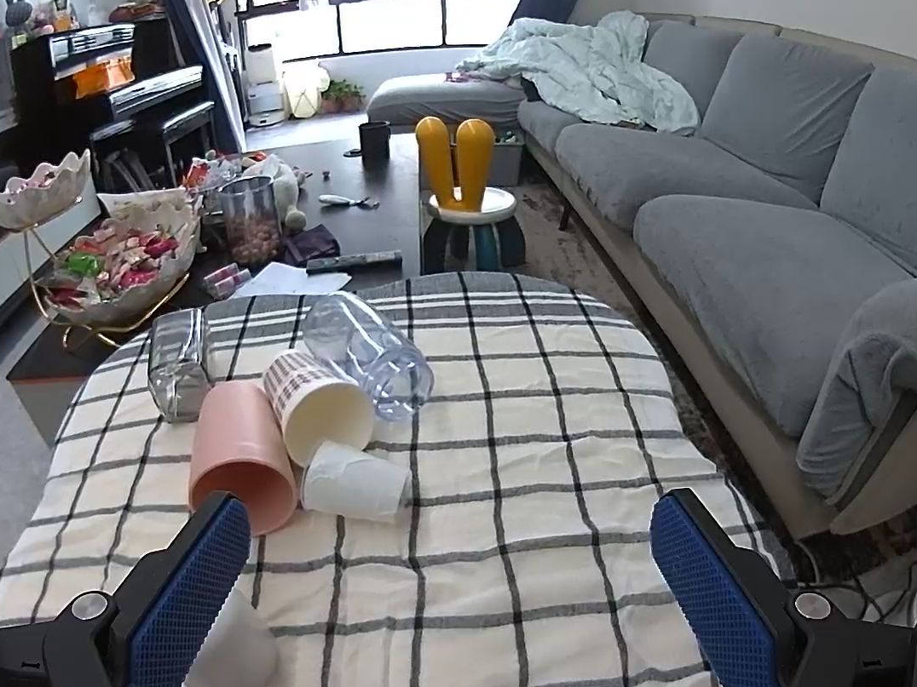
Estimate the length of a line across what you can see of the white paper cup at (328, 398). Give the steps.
True span ≈ 6.1 cm
Endpoints: (277, 417), (359, 387)
Span in the image = sqrt((359 - 277)^2 + (417 - 387)^2) = 87 px
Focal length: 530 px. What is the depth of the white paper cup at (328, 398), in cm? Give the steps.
Distance from the camera = focal length * true span / span in the image = 530 * 6.1 / 87 = 37.2 cm
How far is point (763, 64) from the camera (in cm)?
134.2
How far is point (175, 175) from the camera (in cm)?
237.2
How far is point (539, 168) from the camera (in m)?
2.343
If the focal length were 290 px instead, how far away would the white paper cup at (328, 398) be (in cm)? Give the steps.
Distance from the camera = focal length * true span / span in the image = 290 * 6.1 / 87 = 20.3 cm
